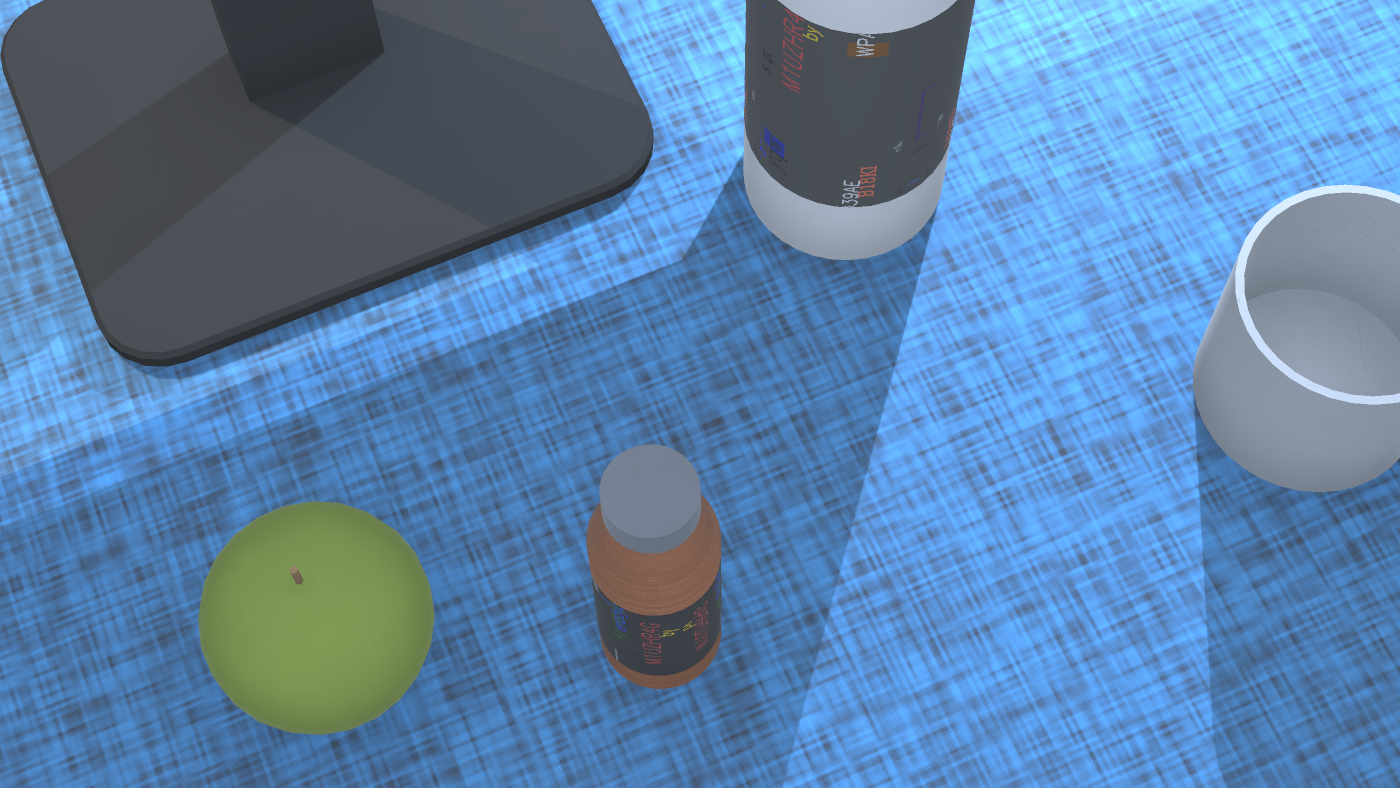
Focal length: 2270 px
Q: What is the distance between the camera and the bottle near (655, 568) in inches? Return JSON.
A: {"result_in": 27.1}
Q: For this image, determine the depth of the point at (729, 471). Answer in inches. Return JSON.
A: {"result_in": 32.0}
Q: How far off is the point at (315, 503) from whoever took this picture in inches? Return JSON.
A: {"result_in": 29.6}
Q: How far back from the lens is the point at (669, 639) in inches? Return JSON.
A: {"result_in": 28.9}
Q: Is the distance from the camera to the point at (760, 6) smaller than the distance from the camera to the point at (498, 121)? Return JSON.
A: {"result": true}
Q: Camera distance of the point at (1282, 614) in inches? Return JSON.
A: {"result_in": 31.1}
Q: I want to know how far the point at (798, 158) is from the camera. Answer in inches. Return JSON.
A: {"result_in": 31.2}
Q: Calculate the distance from the bottle near (655, 568) to the point at (315, 503). Answer in inches. Return JSON.
A: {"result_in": 5.2}
